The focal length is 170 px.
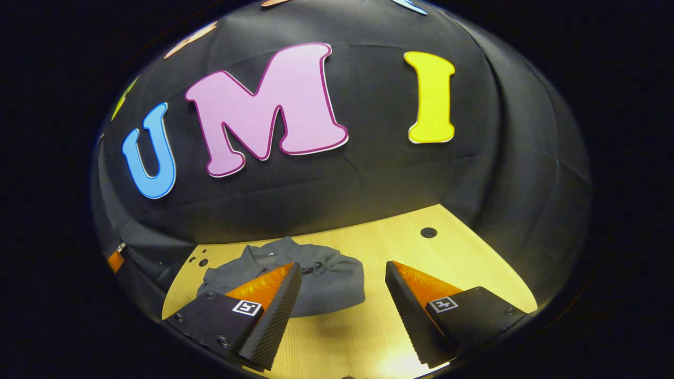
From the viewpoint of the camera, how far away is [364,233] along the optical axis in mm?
541

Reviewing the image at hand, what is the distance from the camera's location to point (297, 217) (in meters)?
0.503

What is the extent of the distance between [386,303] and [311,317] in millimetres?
168

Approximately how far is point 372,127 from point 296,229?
415 mm

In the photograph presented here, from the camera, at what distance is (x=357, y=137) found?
371 millimetres

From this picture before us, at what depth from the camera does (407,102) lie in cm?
33.7

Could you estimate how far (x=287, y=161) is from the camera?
0.371m

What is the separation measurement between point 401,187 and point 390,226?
15.9cm

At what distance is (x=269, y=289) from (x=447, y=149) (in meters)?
0.578

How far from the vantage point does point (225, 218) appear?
1.494 feet

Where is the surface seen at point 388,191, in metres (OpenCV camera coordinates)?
(0.154, -0.010, 0.501)

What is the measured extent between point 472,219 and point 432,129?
518 mm

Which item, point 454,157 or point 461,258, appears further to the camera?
point 454,157

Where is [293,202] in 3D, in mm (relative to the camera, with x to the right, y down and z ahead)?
(-126, 26, 458)

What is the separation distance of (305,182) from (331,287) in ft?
0.982

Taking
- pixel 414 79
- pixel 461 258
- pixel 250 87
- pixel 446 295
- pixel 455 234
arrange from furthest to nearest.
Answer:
pixel 455 234 → pixel 461 258 → pixel 414 79 → pixel 250 87 → pixel 446 295

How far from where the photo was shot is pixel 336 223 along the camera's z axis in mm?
553

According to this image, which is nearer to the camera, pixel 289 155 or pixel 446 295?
pixel 446 295

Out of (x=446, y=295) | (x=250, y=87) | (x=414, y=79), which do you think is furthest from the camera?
(x=414, y=79)

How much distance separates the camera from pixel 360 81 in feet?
0.954

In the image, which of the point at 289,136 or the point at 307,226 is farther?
the point at 307,226

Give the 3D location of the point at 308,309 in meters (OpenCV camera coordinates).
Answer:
(-0.065, 0.289, 0.289)

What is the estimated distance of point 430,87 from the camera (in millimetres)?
315
